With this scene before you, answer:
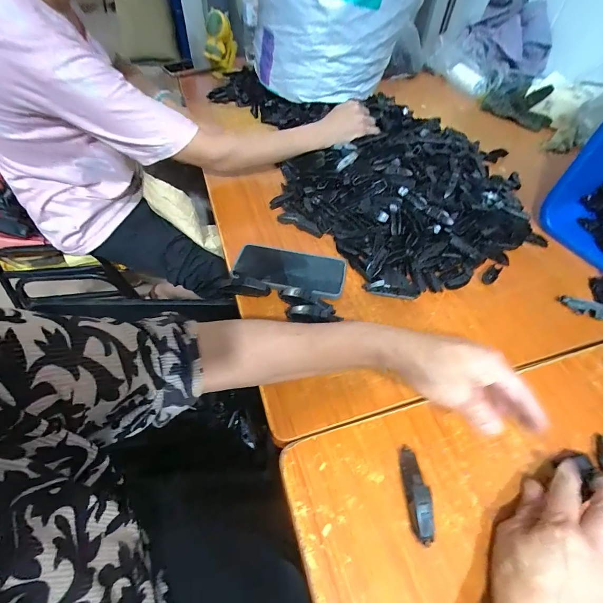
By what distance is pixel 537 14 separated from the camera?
957 millimetres

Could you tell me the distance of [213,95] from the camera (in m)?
0.840

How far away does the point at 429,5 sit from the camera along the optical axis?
1.277 metres

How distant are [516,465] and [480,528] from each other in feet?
0.265

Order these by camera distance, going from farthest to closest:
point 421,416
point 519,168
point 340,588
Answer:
point 519,168 > point 421,416 > point 340,588

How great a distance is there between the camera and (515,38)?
101.9 cm

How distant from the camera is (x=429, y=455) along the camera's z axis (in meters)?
0.346

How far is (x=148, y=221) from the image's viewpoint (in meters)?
0.769

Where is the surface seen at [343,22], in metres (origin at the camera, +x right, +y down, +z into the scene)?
(0.083, -0.549, 0.646)

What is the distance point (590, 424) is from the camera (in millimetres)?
381

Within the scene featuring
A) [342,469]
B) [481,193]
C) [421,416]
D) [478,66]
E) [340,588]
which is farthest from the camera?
[478,66]

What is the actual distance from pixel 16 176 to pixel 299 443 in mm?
746

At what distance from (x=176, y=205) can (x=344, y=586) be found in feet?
2.318

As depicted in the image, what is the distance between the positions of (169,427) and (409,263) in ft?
2.060

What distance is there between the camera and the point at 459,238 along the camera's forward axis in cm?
52.3

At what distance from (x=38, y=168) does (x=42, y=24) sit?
0.907 feet

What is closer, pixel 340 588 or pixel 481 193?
pixel 340 588

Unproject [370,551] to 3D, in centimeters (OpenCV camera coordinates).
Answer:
(6.2, 22.4, 29.4)

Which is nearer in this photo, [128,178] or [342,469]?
[342,469]

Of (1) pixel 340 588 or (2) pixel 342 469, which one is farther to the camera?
(2) pixel 342 469

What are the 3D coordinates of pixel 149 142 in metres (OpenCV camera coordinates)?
(-0.248, -0.260, 0.539)

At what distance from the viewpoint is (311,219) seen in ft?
1.859

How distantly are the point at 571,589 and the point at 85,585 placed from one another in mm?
346
